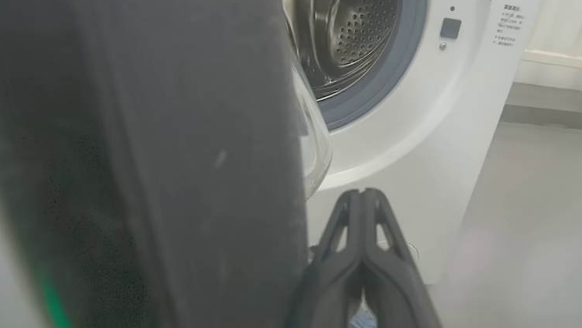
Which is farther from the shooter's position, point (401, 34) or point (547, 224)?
point (547, 224)

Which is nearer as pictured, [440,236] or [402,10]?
[402,10]

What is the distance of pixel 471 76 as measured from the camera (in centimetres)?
43.5

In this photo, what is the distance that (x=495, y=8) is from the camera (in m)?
0.39

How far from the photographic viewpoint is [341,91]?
0.49 metres

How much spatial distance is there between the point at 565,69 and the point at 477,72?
1226 mm

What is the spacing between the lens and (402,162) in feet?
1.70

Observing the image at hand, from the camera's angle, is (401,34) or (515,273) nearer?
(401,34)

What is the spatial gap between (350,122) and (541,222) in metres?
0.61

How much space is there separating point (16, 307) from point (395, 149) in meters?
0.59

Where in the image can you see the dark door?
(131,133)

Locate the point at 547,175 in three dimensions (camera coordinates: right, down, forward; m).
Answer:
(0.695, 0.037, 0.963)

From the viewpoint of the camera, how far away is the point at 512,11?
1.265ft

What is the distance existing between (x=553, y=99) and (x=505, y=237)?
79.5 cm

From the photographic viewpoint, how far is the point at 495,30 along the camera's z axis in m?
0.40

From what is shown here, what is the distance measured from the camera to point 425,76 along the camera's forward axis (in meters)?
0.46

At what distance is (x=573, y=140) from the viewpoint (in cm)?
112.7

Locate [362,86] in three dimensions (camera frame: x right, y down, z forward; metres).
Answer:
(0.088, -0.096, 0.474)
